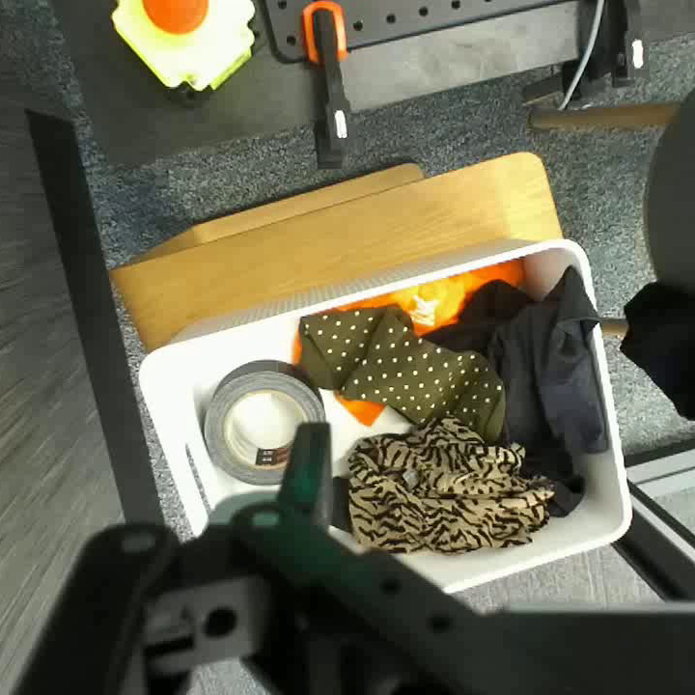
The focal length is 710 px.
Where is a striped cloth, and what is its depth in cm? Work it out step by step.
Position in the image: (444, 493)
Endpoints: (347, 490), (544, 479)
Apparent size = √((544 - 347)² + (490 - 479)²) = 197 px
Actual size ≈ 19.8 cm
Distance from the camera = focal length · actual size / apparent size = 710 · 19.8 / 197 = 71.4 cm
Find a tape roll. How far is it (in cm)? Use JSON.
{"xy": [241, 433], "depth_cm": 73.5}
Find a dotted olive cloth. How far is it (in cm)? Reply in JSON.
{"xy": [407, 372], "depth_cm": 68.4}
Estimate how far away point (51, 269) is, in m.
1.028
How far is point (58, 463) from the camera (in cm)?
92.7
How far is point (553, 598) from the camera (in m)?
1.700
